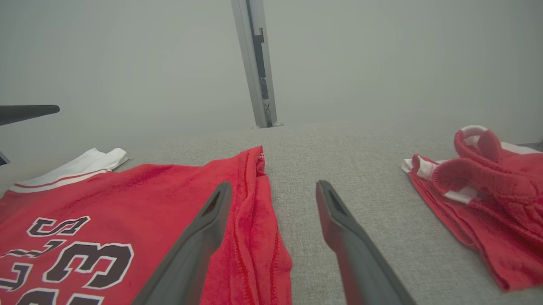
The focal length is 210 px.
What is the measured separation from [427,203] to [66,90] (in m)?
0.925

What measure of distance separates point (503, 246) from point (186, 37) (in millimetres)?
691

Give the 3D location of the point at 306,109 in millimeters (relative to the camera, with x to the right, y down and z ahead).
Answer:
(114, -193, 662)

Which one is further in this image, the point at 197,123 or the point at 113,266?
the point at 197,123

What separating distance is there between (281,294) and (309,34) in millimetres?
599

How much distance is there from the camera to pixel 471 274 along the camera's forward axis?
0.141 metres

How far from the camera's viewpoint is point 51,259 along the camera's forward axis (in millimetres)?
185

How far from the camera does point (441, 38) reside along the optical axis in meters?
0.529

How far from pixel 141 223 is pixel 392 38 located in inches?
26.85

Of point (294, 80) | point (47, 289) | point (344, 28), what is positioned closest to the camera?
point (47, 289)

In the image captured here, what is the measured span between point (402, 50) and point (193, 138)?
58.8cm

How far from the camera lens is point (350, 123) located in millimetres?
359

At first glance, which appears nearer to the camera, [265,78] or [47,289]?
[47,289]

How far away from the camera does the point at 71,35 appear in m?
0.536

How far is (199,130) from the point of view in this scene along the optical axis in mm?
699

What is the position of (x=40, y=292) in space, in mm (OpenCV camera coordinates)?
(-185, 98, 158)

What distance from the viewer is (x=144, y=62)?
578mm

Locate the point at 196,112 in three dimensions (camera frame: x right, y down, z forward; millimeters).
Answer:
(-237, -182, 666)

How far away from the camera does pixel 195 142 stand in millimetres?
360

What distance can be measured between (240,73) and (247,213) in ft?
1.741

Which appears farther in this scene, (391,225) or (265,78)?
(265,78)

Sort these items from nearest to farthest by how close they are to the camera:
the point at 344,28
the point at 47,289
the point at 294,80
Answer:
the point at 47,289, the point at 344,28, the point at 294,80

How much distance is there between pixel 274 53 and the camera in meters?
0.569
